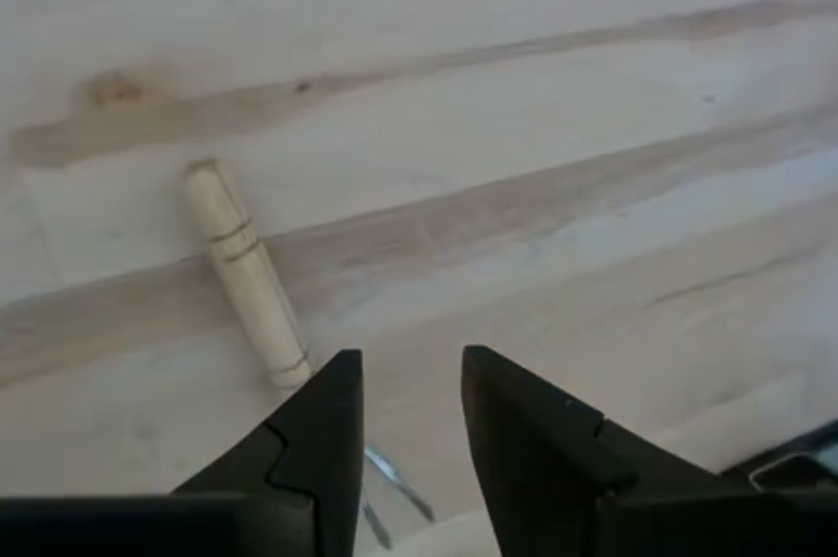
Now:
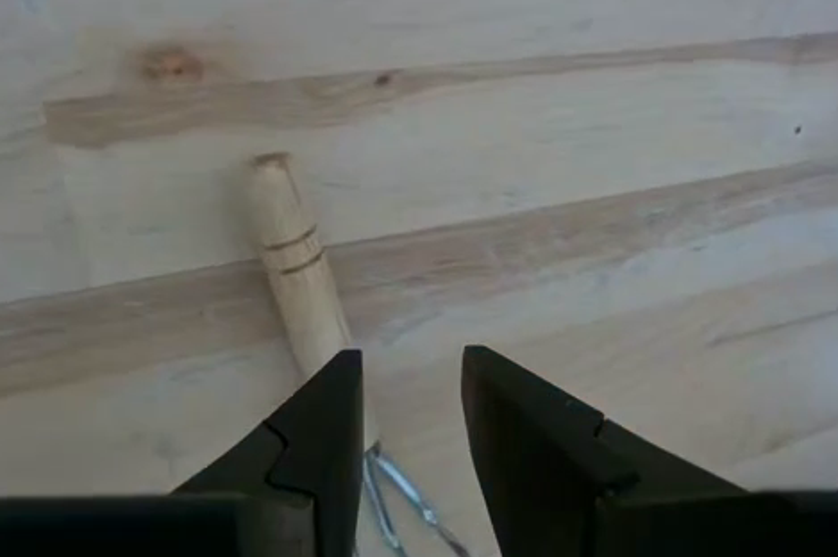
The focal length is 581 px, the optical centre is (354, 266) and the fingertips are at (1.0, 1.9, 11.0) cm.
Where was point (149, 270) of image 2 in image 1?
[111, 269]
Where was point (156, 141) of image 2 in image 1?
[107, 157]
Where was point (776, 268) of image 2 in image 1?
[706, 228]
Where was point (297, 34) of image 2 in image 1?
[222, 55]
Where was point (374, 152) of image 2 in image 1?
[301, 151]
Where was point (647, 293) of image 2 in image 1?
[581, 260]
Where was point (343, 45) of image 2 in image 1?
[264, 61]
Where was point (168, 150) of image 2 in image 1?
[118, 164]
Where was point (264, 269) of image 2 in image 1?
[210, 261]
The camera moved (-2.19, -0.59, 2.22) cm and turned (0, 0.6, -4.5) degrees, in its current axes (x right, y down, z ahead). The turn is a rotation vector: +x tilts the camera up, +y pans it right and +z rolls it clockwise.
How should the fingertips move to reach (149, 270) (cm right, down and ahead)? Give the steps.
Same point in image 1: (111, 269)
Lens distortion: small
Without the rotation = (111, 269) rotated by (0, -0.6, 4.5) degrees = (104, 250)
Disparity in x = 104 - 149 = -45 px
Pixels from centre = 104 - 354 = -250 px
Depth = (focal length × move right - pixels from centre × move ahead) / disparity = (581 × (-2.19) - (-250) × 2.22) / (-45) = (-1272.39 - (-555)) / (-45) = -717.39 / (-45) = 15.9 cm
Right of the camera = (x - centre x) × depth / focal length = (149 - 354) × 15.9 / 581 = -5.6 cm
Down from the camera = (y - centre y) × depth / focal length = (270 - 266) × 15.9 / 581 = 0.1 cm
Offset = (right, down, depth) - fingertips = (-5.6, 0.1, 15.9) - (1.0, 1.9, 11.0) = (-6.6, -1.8, 4.9) cm
Between the fingers? no
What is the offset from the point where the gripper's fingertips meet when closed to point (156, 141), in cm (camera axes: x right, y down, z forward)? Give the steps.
Same point in image 1: (107, 157)
Lens distortion: small
Without the rotation = (107, 157) rotated by (0, -0.6, 4.5) degrees = (109, 137)
Disparity in x = 109 - 156 = -47 px
Pixels from centre = 109 - 354 = -245 px
Depth = (focal length × move right - pixels from centre × move ahead) / disparity = (581 × (-2.19) - (-245) × 2.22) / (-47) = (-1272.39 - (-543.9)) / (-47) = -728.49 / (-47) = 15.5 cm
Right of the camera = (x - centre x) × depth / focal length = (156 - 354) × 15.5 / 581 = -5.3 cm
Down from the camera = (y - centre y) × depth / focal length = (141 - 266) × 15.5 / 581 = -3.3 cm
Offset = (right, down, depth) - fingertips = (-5.3, -3.3, 15.5) - (1.0, 1.9, 11.0) = (-6.3, -5.2, 4.5) cm
Between the fingers? no
